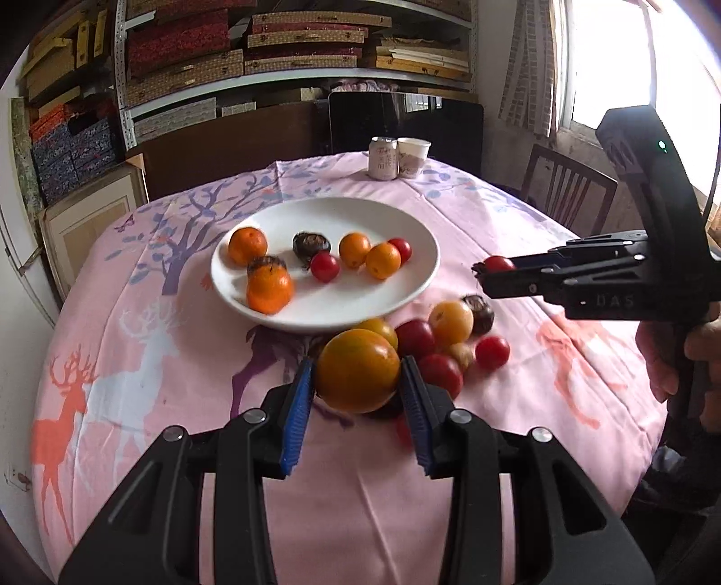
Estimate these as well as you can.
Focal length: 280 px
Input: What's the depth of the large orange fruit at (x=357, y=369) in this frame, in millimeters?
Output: 107 millimeters
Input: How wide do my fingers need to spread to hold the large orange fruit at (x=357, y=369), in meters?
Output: 0.035 meters
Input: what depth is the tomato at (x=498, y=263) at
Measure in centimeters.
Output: 17.8 centimeters
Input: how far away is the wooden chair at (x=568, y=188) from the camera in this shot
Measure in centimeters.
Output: 70.7 centimeters
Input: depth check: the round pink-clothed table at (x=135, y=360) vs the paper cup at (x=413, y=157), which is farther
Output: the paper cup
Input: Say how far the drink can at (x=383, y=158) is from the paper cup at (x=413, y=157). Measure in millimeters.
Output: 68 millimeters
